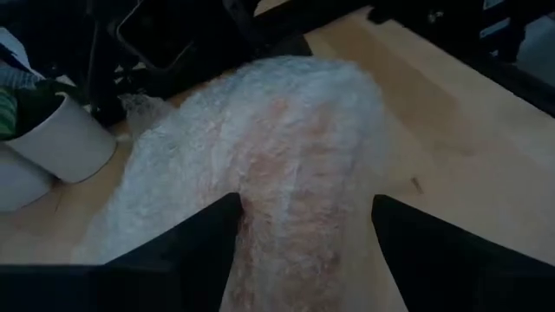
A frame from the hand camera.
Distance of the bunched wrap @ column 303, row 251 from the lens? Maybe 10.6 cm.
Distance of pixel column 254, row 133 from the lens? Maybe 12.7 cm.
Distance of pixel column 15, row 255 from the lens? Maybe 26.4 cm.
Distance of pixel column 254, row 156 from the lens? Maybe 12.1 cm.
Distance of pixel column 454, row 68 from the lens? Maybe 23.0 cm.
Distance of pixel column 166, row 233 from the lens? Maybe 7.2 cm.
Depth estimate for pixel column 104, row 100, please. Close to 35.2 cm.
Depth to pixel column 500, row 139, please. It's about 17.9 cm away.
